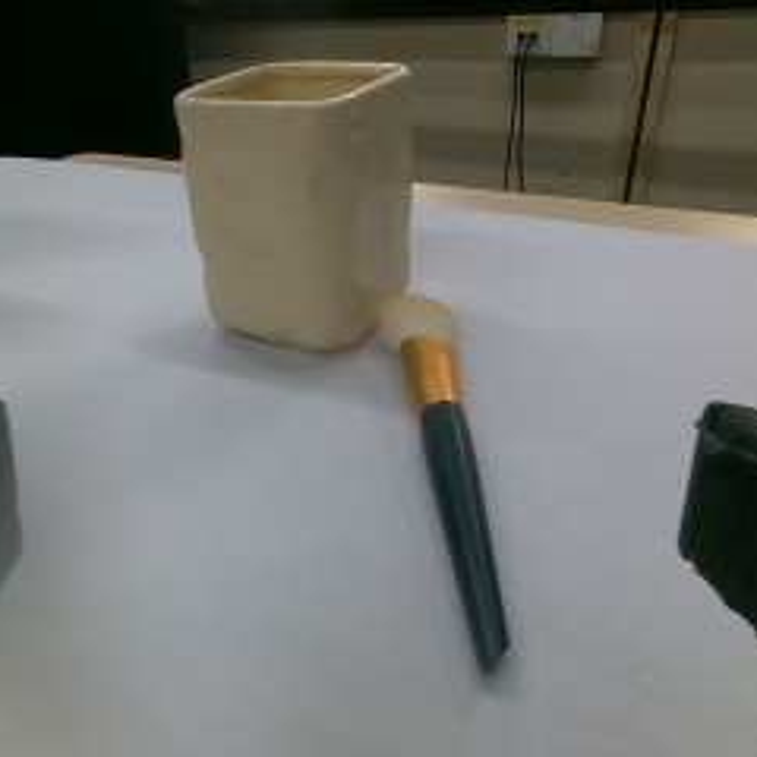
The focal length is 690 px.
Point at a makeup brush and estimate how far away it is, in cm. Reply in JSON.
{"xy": [417, 329], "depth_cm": 28.6}
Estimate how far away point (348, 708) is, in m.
0.17
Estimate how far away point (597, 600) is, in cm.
18.5
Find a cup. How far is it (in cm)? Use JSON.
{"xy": [294, 127], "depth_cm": 24.9}
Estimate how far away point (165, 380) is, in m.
0.30
